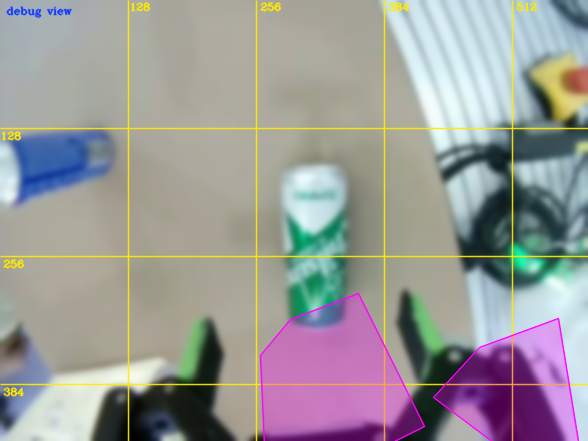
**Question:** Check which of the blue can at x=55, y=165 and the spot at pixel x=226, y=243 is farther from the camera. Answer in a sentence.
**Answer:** I think the spot at pixel x=226, y=243.

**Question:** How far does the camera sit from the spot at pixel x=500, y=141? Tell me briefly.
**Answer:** About 14.7 in.

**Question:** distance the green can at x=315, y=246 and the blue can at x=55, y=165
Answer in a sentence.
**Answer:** I'd say 8.4 in.

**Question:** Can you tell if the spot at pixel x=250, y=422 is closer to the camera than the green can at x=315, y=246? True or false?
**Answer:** False.

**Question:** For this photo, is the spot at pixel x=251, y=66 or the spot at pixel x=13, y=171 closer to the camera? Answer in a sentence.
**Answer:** The spot at pixel x=13, y=171 is the nearer one.

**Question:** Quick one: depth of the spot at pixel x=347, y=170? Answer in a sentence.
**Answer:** Its depth is about 11.2 in.

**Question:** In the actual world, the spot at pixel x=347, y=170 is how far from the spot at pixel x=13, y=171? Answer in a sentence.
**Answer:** It comes to 10.4 in.

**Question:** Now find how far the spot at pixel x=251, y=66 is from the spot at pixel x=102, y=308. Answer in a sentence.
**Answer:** That's roughly 12.3 in.

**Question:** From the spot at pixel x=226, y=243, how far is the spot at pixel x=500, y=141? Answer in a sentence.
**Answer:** The distance is about 14.4 in.

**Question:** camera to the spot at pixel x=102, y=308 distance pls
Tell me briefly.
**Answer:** 13.5 in or so.

